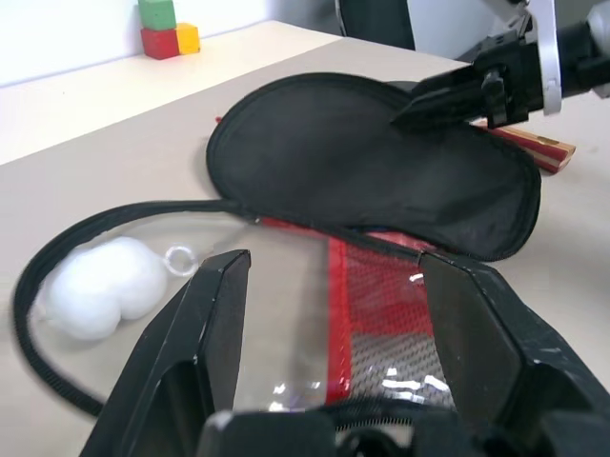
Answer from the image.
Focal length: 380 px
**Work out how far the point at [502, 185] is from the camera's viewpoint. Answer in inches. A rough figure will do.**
12 inches

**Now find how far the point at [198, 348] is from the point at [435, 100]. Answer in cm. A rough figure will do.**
29 centimeters

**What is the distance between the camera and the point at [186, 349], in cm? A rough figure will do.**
6 centimeters

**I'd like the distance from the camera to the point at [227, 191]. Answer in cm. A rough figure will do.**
29 centimeters

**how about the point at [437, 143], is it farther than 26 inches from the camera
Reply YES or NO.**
NO

